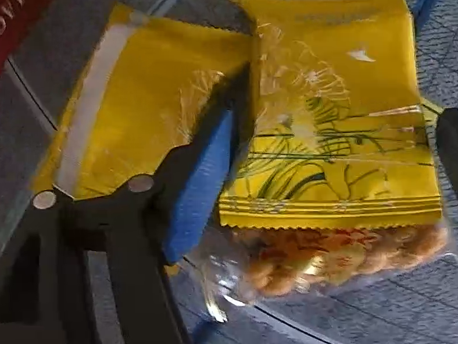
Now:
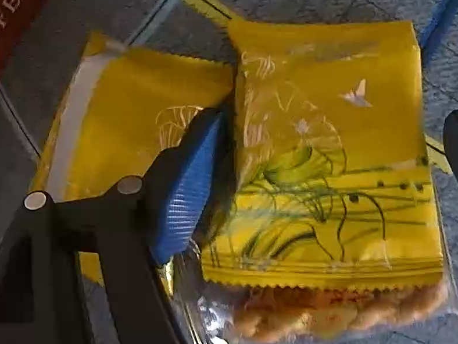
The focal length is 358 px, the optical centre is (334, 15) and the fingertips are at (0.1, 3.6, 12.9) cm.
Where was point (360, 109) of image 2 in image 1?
[362, 63]
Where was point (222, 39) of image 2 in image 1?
[236, 12]
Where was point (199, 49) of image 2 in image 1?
[215, 21]
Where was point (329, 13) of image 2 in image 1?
out of view
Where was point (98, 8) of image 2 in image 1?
out of view
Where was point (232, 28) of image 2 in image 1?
[245, 2]
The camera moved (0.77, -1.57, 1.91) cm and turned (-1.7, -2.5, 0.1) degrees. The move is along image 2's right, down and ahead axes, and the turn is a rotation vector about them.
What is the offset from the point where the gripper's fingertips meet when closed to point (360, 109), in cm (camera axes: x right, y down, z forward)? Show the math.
In image 1: (362, 63)
Lens distortion: small
With the camera's turn undone = (362, 63) rotated by (1.7, 2.5, -0.1) degrees = (378, 52)
Parallax in y = 52 - 109 = -57 px
Pixels from centre = 52 - 15 = 37 px
Depth = (focal length · move down - pixels from centre · move ahead) / parallax = (358 · (-1.57) - 37 · 1.91) / (-57) = (-562.06 - 70.67) / (-57) = -632.73 / (-57) = 11.1 cm
Right of the camera = (x - centre x) · depth / focal length = (360 - 334) · 11.1 / 358 = 0.8 cm
Down from the camera = (y - centre y) · depth / focal length = (109 - 15) · 11.1 / 358 = 2.9 cm
Offset = (right, down, depth) - fingertips = (0.8, 2.9, 11.1) - (0.1, 3.6, 12.9) = (0.7, -0.7, -1.8) cm
Between the fingers? maybe
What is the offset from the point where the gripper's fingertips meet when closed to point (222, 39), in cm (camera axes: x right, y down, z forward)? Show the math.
In image 1: (236, 12)
Lens distortion: small
With the camera's turn undone = (236, 12) rotated by (1.7, 2.5, -0.1) degrees = (253, 2)
Parallax in y = 2 - 39 = -37 px
Pixels from centre = 2 - 15 = -13 px
Depth = (focal length · move down - pixels from centre · move ahead) / parallax = (358 · (-1.57) - (-13) · 1.91) / (-37) = (-562.06 - (-24.83)) / (-37) = -537.23 / (-37) = 14.5 cm
Right of the camera ≈ -4.7 cm
Down from the camera ≈ 1.0 cm
Offset = (right, down, depth) - fingertips = (-4.7, 1.0, 14.5) - (0.1, 3.6, 12.9) = (-4.8, -2.6, 1.6) cm
Between the fingers? no
